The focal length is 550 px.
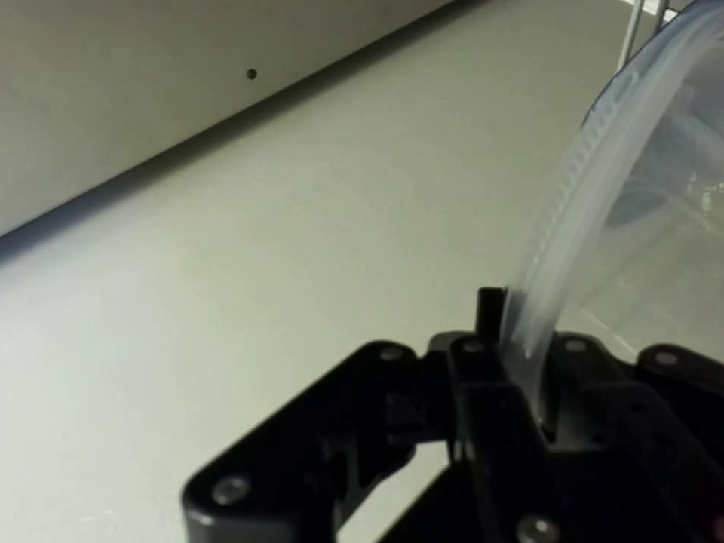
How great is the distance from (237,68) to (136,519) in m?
0.538

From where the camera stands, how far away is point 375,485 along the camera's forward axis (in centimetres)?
11.6

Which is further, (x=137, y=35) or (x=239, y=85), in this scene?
(x=239, y=85)

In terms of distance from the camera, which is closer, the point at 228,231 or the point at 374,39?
the point at 228,231

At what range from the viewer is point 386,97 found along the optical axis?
84.4 centimetres

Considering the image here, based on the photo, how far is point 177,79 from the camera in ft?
2.278

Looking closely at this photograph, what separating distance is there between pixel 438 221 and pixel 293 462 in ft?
2.044

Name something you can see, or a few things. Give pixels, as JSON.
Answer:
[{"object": "clear plastic container", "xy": [719, 257]}]

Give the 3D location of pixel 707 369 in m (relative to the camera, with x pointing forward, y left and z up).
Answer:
(0.111, -0.073, -0.021)

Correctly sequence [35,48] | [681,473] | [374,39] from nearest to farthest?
[681,473], [35,48], [374,39]

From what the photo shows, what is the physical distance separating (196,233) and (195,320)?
0.131 metres

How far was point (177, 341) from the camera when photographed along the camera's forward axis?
2.077ft

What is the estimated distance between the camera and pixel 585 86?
0.819 metres

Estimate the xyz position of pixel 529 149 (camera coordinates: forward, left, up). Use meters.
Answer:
(0.754, -0.232, 0.169)

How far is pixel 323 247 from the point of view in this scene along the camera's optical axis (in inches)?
27.21

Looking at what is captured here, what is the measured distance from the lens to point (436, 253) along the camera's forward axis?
2.196 ft

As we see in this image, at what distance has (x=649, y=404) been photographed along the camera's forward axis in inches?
3.72

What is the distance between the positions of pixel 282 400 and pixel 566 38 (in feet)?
2.411
